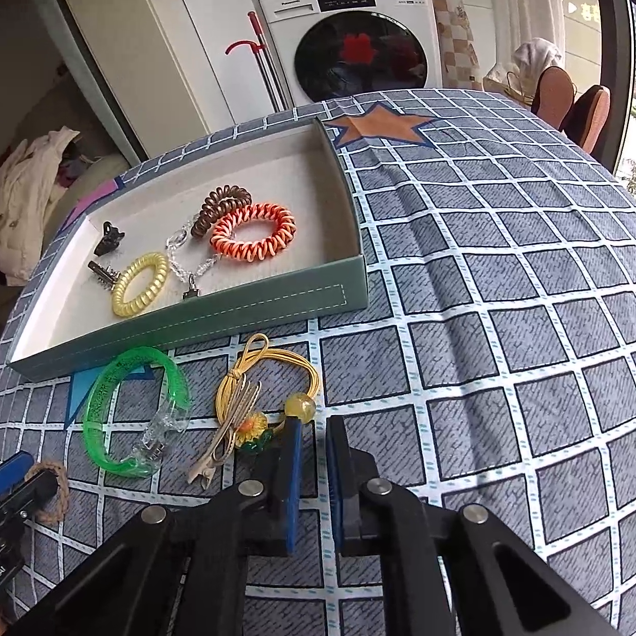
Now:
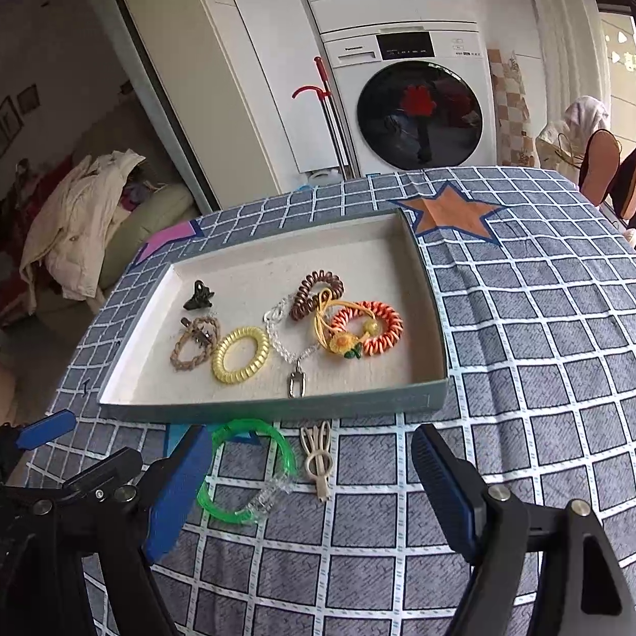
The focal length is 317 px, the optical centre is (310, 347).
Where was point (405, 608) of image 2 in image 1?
[342, 584]
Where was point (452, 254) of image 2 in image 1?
[378, 157]
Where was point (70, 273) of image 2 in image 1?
[11, 259]
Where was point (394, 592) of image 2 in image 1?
[322, 561]
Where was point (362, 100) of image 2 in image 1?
[300, 53]
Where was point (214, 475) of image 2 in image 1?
[110, 422]
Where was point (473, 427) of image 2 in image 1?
[412, 326]
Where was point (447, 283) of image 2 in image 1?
[371, 182]
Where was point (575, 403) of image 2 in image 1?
[546, 296]
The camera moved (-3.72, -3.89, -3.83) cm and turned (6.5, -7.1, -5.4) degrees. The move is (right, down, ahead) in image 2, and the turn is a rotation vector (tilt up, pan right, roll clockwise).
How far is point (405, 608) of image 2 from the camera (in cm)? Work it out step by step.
Same point in image 1: (342, 584)
Lens distortion: too large to triangulate
Depth by eye ≈ 12.2 cm
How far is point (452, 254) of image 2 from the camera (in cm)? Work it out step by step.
Same point in image 1: (378, 157)
Lens distortion: too large to triangulate
Depth by eye ≈ 27.8 cm
